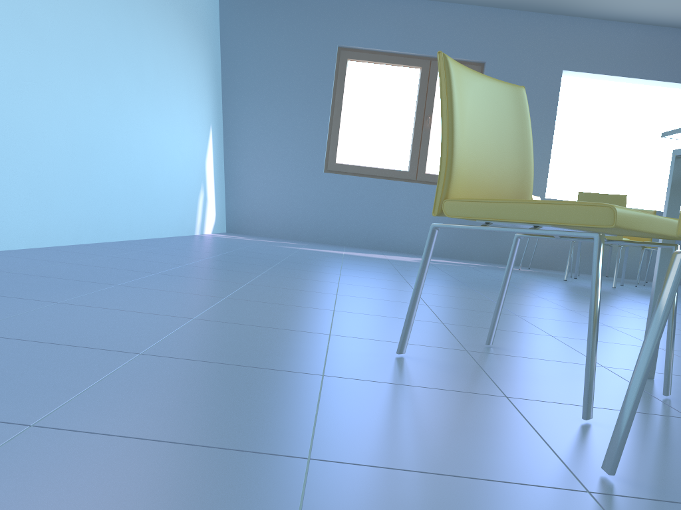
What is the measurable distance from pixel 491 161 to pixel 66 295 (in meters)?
1.19

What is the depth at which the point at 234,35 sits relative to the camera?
5843 mm

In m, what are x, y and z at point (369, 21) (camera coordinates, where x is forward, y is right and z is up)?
(5.82, 0.29, 2.30)

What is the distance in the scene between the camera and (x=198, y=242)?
416 centimetres

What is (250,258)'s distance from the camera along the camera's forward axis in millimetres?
3393

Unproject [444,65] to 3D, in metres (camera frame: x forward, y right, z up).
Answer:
(1.32, 0.23, 0.42)

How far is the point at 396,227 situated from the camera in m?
5.94

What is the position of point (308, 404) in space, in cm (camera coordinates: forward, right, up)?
(95, -5, -24)

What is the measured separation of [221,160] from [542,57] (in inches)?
131

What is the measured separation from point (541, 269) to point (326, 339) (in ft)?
16.0

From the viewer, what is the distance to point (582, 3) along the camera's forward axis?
544 centimetres

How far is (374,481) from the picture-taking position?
2.29 ft

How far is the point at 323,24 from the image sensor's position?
229 inches

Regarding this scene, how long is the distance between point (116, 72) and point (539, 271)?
401 cm

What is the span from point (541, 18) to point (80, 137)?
15.3ft

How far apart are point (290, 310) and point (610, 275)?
5029 millimetres

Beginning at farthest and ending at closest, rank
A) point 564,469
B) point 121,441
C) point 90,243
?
point 90,243
point 564,469
point 121,441

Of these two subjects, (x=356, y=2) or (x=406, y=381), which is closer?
(x=406, y=381)

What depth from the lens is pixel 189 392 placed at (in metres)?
0.94

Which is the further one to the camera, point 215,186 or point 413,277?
point 215,186

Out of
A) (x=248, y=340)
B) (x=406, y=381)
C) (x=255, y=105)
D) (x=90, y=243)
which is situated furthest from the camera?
(x=255, y=105)

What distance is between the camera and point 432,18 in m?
5.80

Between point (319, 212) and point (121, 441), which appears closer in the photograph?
point (121, 441)
